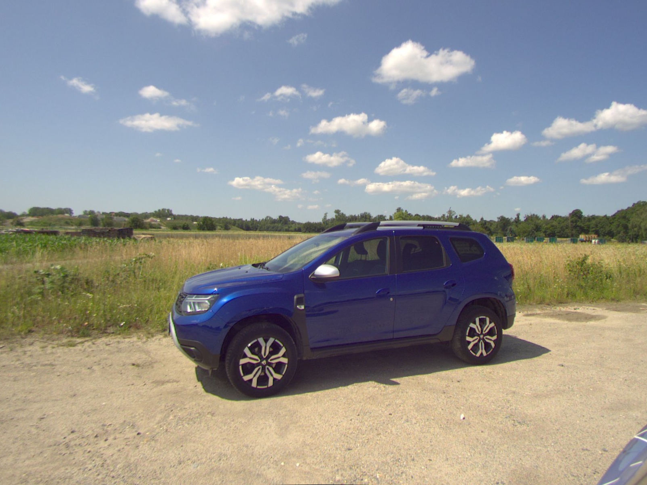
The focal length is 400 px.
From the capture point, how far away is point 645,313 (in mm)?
8078

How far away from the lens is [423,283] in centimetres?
454

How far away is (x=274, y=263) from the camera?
481 cm

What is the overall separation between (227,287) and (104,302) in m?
4.41

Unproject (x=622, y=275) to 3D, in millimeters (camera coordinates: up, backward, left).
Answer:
(-976, -12308, -9173)

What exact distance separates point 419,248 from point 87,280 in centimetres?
658

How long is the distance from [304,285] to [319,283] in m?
0.17

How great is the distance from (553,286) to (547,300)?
108 centimetres

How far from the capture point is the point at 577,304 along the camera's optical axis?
30.7 ft

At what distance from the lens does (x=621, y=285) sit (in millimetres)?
11001

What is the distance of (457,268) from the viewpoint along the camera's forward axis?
473 cm

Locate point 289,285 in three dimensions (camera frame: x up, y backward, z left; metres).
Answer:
(-0.42, -4.00, 0.34)

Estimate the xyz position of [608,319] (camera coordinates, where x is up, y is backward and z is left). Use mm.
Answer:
(-1437, -7734, -5493)

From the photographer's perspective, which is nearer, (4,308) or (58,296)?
(4,308)

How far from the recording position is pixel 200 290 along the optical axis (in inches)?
152

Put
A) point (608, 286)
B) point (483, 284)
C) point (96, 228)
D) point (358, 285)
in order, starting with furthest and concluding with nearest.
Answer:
point (96, 228) > point (608, 286) > point (483, 284) > point (358, 285)

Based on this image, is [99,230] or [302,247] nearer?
[302,247]

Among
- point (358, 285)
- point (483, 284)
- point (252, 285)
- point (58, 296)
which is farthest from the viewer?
point (58, 296)

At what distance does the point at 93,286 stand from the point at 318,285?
5.61 m

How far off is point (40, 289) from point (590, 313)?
10.8m

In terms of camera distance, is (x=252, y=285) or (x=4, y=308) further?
(x=4, y=308)

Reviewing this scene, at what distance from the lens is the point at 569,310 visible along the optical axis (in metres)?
8.81

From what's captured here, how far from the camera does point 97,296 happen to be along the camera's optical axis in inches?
284
